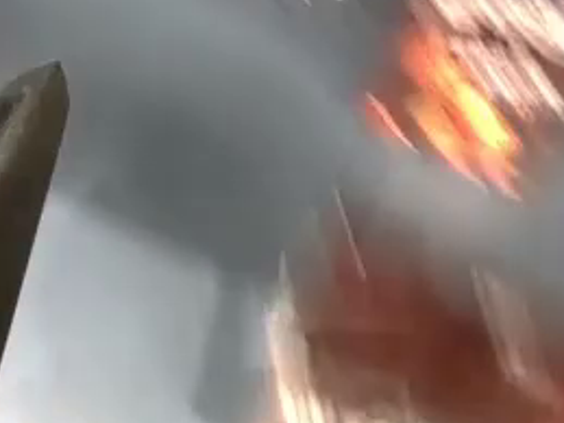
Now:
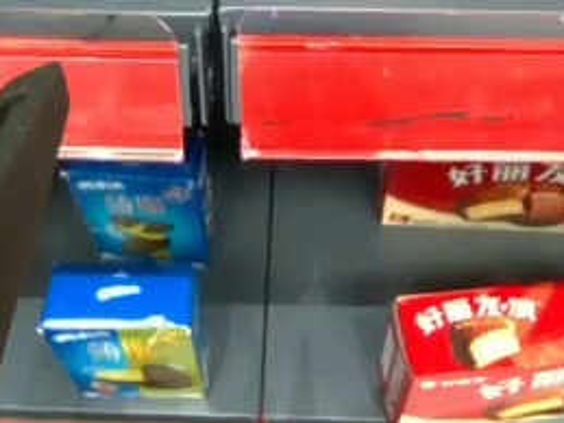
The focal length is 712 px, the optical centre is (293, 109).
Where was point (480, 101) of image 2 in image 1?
out of view
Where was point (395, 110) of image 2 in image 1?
out of view
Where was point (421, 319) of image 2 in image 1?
out of view
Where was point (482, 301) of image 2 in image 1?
out of view
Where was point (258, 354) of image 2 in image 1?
out of view
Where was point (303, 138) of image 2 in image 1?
out of view
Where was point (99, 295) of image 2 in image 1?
out of view
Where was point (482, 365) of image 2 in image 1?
out of view
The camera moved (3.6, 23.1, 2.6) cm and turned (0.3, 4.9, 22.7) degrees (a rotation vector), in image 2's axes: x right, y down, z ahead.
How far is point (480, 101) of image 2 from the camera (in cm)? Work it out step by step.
Same point in image 1: out of view, so can't triangulate
Depth ≈ 22.2 cm
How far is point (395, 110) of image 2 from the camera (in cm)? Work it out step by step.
Same point in image 1: out of view, so can't triangulate
Depth ≈ 22.4 cm
